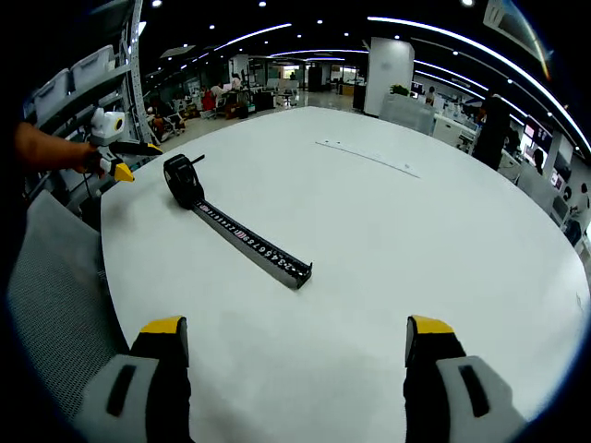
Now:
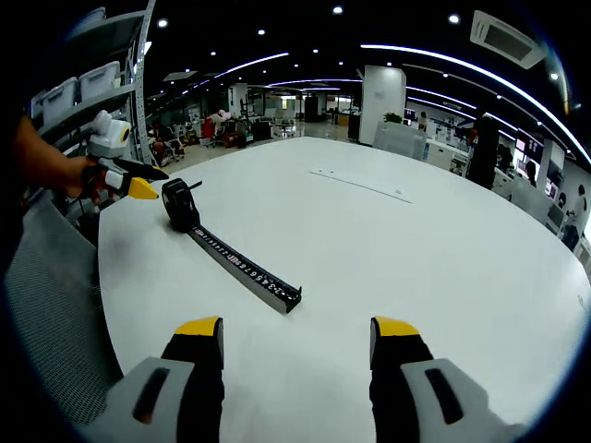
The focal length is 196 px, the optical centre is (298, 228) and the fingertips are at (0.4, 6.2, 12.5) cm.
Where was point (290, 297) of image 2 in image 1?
[301, 272]
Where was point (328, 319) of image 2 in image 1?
[338, 296]
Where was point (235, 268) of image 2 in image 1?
[242, 243]
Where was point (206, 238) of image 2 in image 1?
[211, 214]
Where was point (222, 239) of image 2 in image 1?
[228, 214]
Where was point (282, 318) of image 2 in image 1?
[292, 294]
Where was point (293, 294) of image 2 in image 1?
[303, 270]
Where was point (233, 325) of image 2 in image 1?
[241, 302]
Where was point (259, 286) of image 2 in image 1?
[269, 262]
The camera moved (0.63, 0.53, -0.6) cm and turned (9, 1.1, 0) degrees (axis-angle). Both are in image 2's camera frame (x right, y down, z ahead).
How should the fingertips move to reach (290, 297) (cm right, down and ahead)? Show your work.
In image 1: (301, 272)
Lens distortion: too large to triangulate
Depth ≈ 19.4 cm
Right of the camera ≈ -0.7 cm
Down from the camera ≈ 7.1 cm
From the fingertips = (right, down, depth) - fingertips = (-0.7, 7.1, 19.4) - (0.4, 6.2, 12.5) = (-1.1, 0.9, 6.9) cm
Between the fingers? no
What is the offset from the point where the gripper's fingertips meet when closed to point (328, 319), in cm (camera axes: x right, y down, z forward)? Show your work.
In image 1: (338, 296)
Lens distortion: too large to triangulate
Depth ≈ 18.6 cm
Right of the camera ≈ 3.1 cm
Down from the camera ≈ 9.5 cm
From the fingertips = (right, down, depth) - fingertips = (3.1, 9.5, 18.6) - (0.4, 6.2, 12.5) = (2.7, 3.3, 6.1) cm
Between the fingers? no
